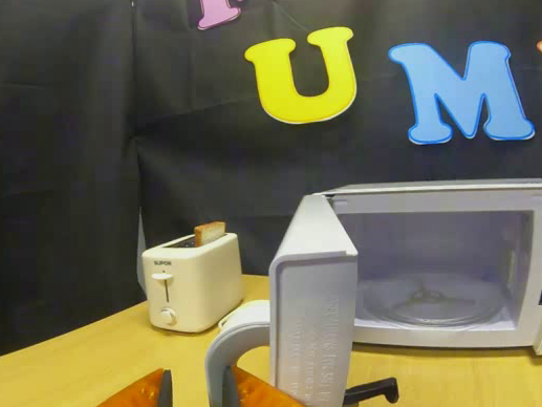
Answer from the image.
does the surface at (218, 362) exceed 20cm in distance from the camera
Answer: No.
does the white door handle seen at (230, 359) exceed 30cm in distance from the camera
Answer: No.
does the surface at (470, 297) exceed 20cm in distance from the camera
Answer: Yes.
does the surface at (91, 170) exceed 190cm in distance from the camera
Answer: No.
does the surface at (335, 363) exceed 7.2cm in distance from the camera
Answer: Yes.
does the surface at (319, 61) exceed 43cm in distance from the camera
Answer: Yes.
